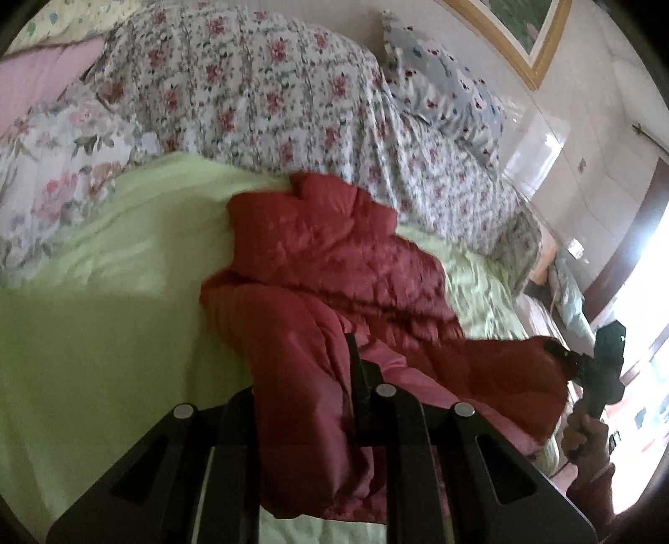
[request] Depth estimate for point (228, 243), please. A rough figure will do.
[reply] 40 centimetres
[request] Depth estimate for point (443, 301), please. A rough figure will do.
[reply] 48 centimetres
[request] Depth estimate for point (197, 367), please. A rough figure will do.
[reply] 25 centimetres
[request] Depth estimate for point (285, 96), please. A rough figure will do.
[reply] 43 centimetres
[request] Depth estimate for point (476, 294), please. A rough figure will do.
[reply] 68 centimetres
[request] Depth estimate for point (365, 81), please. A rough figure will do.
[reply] 43 centimetres
